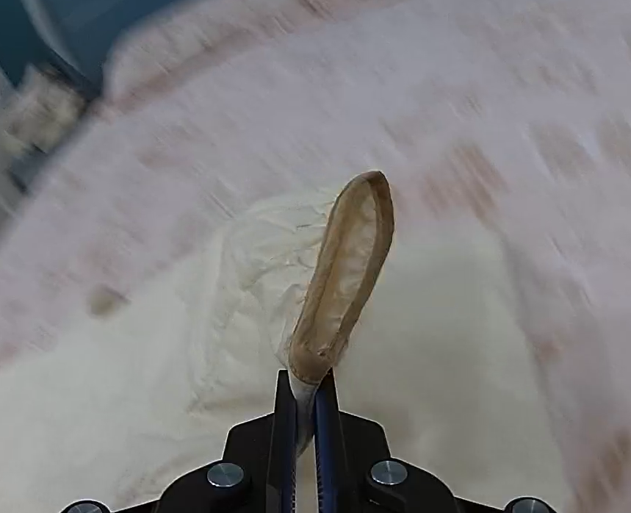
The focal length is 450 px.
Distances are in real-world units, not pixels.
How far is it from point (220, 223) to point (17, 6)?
180.8cm

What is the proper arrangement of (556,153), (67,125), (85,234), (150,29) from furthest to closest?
(67,125) → (150,29) → (85,234) → (556,153)

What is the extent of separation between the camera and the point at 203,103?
2.902ft

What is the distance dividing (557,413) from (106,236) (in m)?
0.621

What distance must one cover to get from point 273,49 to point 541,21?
60.8cm

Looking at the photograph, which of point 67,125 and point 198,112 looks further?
point 67,125

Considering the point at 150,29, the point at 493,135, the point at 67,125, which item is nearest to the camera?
the point at 493,135

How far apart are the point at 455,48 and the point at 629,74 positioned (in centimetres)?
28.0

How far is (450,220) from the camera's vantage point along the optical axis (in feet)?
1.229

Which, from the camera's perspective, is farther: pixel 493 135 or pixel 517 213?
pixel 493 135

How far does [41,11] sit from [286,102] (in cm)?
138.0

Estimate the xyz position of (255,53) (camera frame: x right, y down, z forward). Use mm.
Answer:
(-142, -496, 1031)

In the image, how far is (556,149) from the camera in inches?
15.26

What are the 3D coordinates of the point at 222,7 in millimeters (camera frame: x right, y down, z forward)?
(-259, -705, 1135)

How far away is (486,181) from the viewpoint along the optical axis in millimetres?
393

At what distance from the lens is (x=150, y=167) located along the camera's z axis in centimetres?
75.1

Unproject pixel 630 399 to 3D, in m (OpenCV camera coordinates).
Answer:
(0.184, 0.081, 0.210)

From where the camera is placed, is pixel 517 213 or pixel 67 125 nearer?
pixel 517 213

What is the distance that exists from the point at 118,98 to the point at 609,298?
1.310 meters

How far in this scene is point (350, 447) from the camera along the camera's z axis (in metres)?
0.085

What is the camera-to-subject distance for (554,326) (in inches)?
10.47

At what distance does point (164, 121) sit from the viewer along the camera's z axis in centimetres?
91.6

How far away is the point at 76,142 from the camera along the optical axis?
1.189 metres
